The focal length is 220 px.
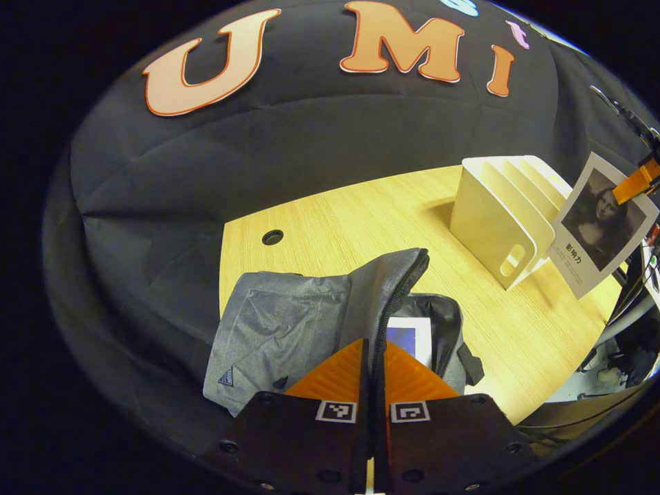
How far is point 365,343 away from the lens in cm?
12.5

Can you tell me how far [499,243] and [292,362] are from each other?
44.1 cm

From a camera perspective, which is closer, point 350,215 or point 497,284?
point 497,284

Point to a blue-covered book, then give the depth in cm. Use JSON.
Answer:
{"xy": [410, 339], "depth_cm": 29.8}

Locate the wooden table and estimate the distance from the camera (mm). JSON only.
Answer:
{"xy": [356, 213], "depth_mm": 577}

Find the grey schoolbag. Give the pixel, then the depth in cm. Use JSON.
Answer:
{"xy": [294, 322], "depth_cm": 33.9}

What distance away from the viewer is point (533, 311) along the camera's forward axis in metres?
0.29

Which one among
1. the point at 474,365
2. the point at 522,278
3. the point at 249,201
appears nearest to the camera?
the point at 474,365

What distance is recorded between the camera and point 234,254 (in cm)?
53.1

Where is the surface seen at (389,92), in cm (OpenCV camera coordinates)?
(13.0, -46.8, 42.8)

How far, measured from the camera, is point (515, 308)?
30.9 centimetres

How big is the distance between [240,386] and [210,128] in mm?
583

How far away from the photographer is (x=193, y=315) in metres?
0.61

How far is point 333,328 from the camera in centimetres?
32.4

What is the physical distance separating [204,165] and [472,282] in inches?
27.65

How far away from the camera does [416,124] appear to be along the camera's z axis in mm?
535

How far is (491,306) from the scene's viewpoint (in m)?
0.33

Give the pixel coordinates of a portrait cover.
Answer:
[599, 227]

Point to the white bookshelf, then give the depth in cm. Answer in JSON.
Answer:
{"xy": [504, 213], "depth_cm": 29.4}

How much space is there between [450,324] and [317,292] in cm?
23.3

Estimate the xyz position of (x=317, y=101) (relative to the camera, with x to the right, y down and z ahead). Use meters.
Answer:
(-0.050, -0.395, 0.419)

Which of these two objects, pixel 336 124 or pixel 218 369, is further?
pixel 336 124
